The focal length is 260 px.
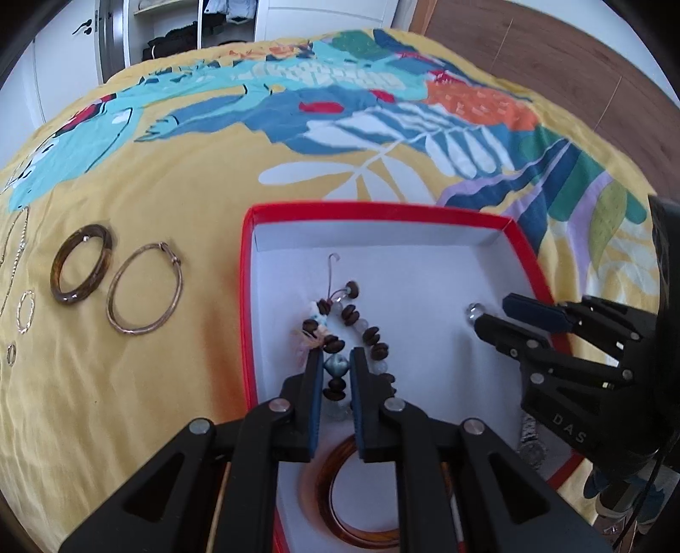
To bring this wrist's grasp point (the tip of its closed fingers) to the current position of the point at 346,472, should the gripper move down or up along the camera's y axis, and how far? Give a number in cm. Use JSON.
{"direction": "down", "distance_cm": 5.7}

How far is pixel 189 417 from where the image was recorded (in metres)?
0.10

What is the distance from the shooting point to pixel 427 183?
22.8 centimetres

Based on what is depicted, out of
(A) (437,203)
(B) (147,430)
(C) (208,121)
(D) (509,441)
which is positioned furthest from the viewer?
(C) (208,121)

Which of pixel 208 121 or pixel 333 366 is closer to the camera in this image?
pixel 333 366

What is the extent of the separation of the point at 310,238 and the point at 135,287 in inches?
4.84

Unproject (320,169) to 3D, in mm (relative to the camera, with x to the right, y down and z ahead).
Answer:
(-14, -102, 212)

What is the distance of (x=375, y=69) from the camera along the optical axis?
1.591 feet

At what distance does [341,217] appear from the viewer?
0.15 meters

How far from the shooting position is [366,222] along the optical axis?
16.0 cm

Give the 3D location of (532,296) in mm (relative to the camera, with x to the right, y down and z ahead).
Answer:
(153, 8, 161)

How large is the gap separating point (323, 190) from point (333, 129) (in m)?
0.11

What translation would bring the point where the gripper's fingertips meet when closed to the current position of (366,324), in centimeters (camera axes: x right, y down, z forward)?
(1.8, -1.3, 1.8)

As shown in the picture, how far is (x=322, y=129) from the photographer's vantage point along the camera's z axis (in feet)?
0.81

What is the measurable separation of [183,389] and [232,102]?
0.36 meters

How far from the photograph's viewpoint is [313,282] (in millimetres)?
156

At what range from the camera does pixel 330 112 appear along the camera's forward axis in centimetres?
28.7

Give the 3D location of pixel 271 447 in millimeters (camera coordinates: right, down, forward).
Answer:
(-18, 44, 60)

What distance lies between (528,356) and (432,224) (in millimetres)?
110

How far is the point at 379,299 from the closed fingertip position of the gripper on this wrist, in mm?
48

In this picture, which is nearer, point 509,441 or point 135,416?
point 135,416

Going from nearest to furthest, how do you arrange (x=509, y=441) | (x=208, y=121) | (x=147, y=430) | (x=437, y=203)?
(x=147, y=430) < (x=509, y=441) < (x=437, y=203) < (x=208, y=121)

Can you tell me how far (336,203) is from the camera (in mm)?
143

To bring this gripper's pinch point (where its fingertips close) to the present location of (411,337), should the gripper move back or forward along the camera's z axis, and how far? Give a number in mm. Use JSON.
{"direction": "forward", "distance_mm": 20}

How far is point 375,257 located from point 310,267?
0.146 feet

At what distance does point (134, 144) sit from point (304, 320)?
30.9 centimetres

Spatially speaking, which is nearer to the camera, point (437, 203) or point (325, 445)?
point (325, 445)
